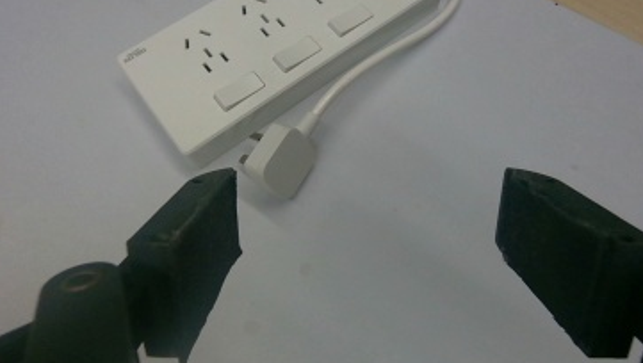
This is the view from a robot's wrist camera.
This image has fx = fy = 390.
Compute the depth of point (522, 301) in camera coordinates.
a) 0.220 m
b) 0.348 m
a
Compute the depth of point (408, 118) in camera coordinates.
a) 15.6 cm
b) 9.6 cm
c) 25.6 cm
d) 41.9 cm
c
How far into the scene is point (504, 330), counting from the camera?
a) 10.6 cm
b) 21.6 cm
b
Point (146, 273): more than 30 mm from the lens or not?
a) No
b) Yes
b
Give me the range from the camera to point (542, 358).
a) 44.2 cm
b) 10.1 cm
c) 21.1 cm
c
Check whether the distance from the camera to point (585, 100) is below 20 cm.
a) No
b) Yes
a
